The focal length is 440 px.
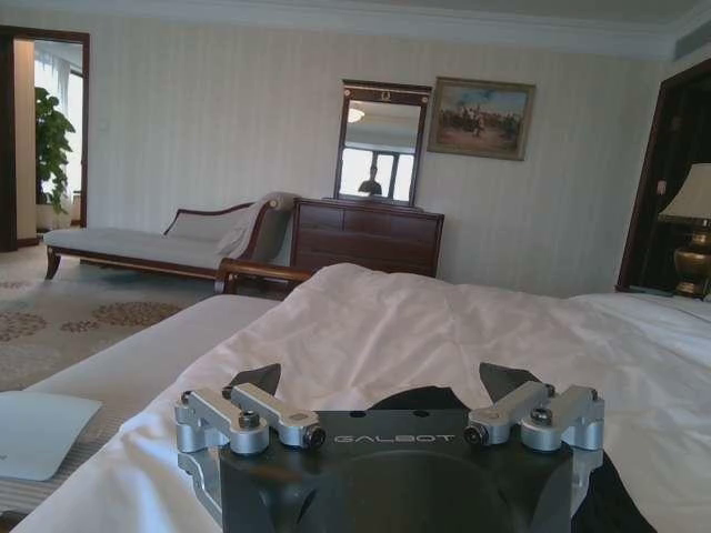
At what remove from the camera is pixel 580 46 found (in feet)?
11.25

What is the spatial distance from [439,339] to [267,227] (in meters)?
2.50

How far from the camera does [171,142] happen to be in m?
3.93

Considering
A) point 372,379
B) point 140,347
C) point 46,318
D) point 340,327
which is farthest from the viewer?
point 46,318

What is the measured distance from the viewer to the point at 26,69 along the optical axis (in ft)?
13.89

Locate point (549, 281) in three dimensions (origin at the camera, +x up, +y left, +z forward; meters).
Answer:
(-0.081, -1.644, 3.736)

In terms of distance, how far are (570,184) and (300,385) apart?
3.55 meters

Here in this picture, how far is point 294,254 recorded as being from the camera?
346.3 cm

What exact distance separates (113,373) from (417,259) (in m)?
2.56

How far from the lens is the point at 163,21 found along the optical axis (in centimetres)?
377.4

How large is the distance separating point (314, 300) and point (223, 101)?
322.3cm

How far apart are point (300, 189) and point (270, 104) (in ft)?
2.50

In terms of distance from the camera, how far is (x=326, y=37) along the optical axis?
363.4 centimetres

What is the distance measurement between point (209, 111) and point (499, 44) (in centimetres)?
249.7

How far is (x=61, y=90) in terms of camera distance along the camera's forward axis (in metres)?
4.42

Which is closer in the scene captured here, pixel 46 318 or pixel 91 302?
pixel 46 318

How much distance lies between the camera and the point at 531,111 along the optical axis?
11.626 ft

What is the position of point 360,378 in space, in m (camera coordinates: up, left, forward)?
(-0.185, -0.006, 0.767)

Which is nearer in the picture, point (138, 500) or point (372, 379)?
point (138, 500)

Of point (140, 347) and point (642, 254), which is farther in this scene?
point (642, 254)

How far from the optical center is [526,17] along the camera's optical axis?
340.0cm

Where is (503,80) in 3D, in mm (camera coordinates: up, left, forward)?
(1552, -1190, 3534)

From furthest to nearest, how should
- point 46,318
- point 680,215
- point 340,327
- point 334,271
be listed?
1. point 46,318
2. point 680,215
3. point 334,271
4. point 340,327
